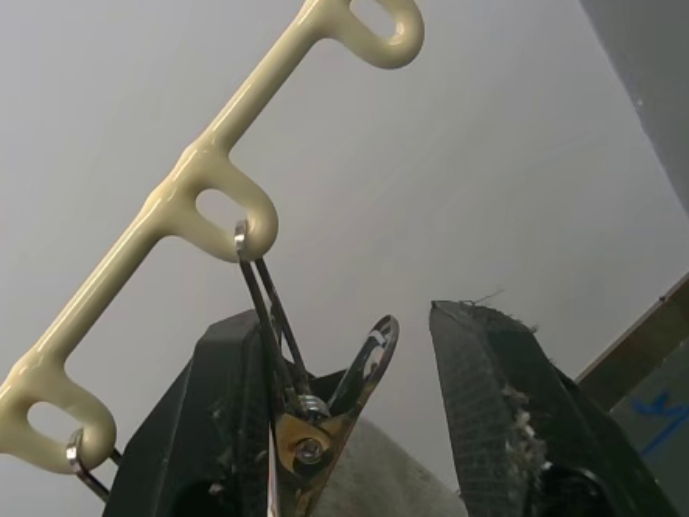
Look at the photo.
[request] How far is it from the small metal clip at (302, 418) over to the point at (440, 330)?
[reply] Around 0.027 m.
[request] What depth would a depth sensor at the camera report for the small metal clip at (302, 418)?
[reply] The depth is 0.093 m.
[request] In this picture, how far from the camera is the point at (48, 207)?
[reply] About 0.682 m.
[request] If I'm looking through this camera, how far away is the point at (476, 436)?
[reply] Its depth is about 0.079 m.
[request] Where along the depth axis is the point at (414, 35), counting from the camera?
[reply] It's about 0.131 m away.
